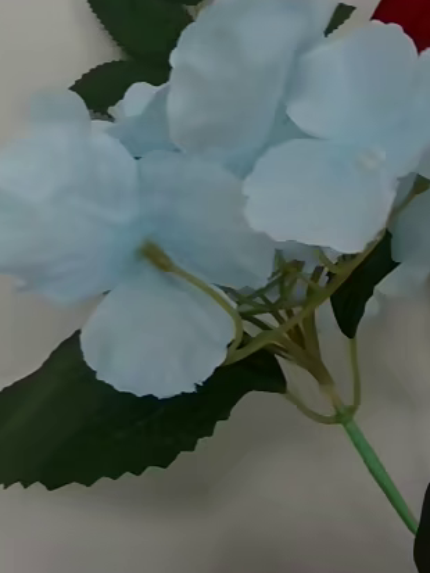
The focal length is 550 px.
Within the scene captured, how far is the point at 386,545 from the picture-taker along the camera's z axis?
0.219 meters

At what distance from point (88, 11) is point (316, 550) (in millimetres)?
243

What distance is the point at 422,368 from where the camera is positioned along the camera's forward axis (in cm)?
23.1

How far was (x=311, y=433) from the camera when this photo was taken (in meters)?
0.221

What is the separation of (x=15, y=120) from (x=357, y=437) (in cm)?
19.0

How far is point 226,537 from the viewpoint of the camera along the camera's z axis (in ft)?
0.691

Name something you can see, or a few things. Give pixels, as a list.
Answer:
- blue flower (229, 185)

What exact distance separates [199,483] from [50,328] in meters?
0.081

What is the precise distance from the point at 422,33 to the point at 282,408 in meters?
0.150

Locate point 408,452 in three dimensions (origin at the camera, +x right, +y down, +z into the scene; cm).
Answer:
(7.6, 6.5, 22.6)

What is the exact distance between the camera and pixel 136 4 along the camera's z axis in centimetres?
23.0

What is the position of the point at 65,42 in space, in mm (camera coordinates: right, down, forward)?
(-66, -109, 229)

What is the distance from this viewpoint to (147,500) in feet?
0.683

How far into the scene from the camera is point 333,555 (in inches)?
8.49

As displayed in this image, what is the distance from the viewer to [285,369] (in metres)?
0.222
